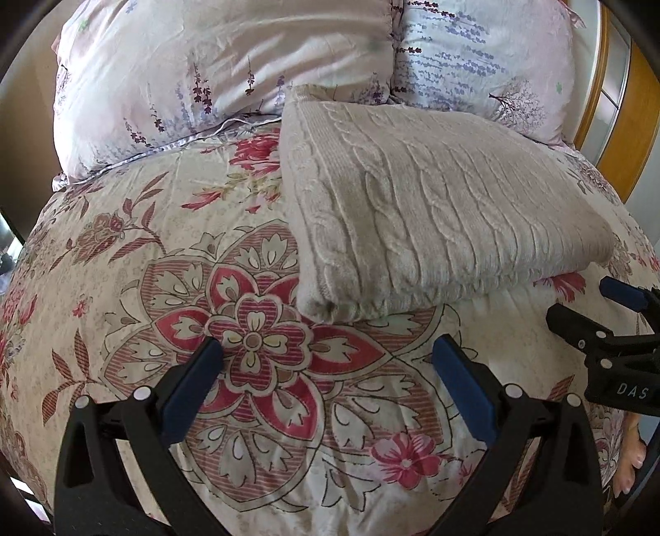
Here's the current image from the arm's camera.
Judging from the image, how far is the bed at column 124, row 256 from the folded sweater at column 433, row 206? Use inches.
That's roughly 8.2 inches.
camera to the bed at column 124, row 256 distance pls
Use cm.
The bed at column 124, row 256 sits about 14.7 centimetres away.
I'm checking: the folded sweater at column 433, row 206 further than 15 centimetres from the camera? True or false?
False.
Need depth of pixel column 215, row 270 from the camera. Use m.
Approximately 0.138 metres.
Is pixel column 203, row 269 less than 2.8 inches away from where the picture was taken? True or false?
False.
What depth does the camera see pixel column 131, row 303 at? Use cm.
Maybe 12.4 centimetres.
